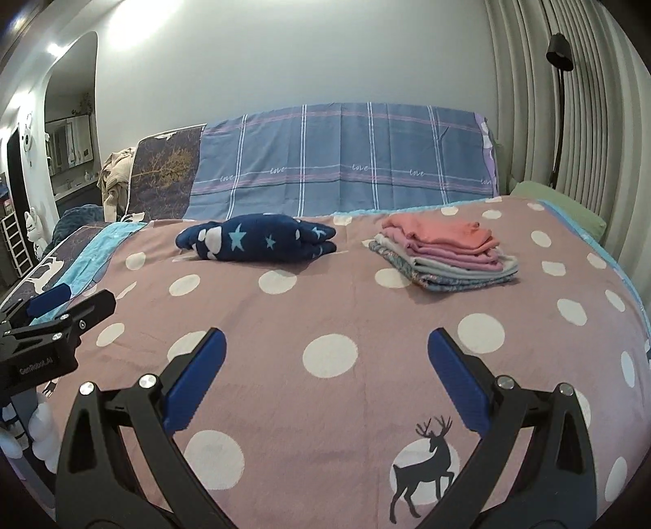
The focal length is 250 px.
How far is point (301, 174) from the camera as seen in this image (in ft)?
3.349

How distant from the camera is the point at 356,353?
0.288 m

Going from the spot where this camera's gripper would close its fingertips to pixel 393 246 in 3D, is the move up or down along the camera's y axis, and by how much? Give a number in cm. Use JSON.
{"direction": "up", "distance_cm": 6.1}

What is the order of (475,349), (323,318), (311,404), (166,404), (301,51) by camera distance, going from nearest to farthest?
(166,404), (311,404), (475,349), (323,318), (301,51)

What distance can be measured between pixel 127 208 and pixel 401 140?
1473 millimetres

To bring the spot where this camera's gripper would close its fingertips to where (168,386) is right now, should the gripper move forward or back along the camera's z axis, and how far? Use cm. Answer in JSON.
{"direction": "back", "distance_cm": 6.5}

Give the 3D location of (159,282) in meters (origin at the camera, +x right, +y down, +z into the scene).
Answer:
(-0.371, 0.052, 0.466)

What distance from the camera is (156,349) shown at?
295 millimetres

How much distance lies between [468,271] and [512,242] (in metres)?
0.298

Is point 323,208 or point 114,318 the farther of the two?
point 323,208

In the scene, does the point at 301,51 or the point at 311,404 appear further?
the point at 301,51

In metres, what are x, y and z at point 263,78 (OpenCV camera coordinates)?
(-0.328, -0.950, 1.034)

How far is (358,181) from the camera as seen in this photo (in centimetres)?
100.7

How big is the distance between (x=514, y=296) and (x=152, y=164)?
1.572m

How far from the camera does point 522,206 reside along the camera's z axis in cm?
65.6

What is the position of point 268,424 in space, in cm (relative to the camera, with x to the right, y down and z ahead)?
(-5.8, 16.7, 20.8)

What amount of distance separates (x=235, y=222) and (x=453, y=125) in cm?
113.1

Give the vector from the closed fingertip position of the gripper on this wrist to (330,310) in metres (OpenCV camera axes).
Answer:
(0.006, 0.039, 0.238)

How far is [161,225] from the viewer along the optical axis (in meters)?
0.757

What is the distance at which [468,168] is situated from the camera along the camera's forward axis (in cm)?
99.6

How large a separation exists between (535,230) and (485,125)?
2.610 ft

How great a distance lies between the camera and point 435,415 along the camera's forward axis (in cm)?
19.7

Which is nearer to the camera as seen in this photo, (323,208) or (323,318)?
(323,318)

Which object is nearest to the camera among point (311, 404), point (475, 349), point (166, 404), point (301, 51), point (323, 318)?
point (166, 404)

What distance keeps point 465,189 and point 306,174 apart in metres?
0.727

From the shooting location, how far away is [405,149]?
101.4 cm

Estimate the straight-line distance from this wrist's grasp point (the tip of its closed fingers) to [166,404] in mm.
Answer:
89
